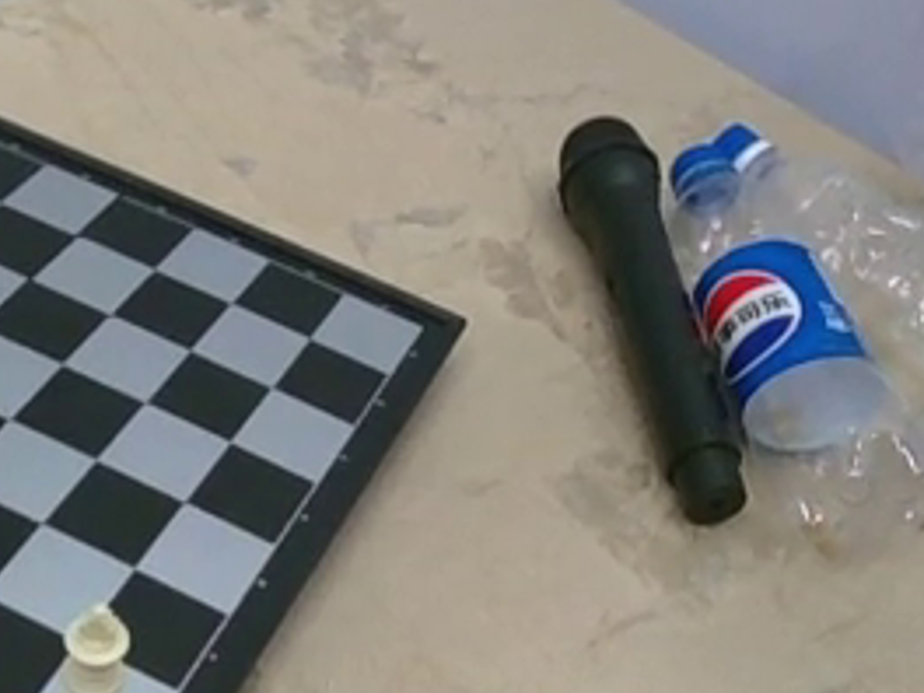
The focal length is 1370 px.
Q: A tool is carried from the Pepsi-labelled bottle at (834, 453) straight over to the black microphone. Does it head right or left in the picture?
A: left
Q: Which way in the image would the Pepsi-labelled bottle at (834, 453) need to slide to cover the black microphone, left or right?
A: left
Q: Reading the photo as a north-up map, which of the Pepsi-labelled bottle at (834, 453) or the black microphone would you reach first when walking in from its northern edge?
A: the black microphone
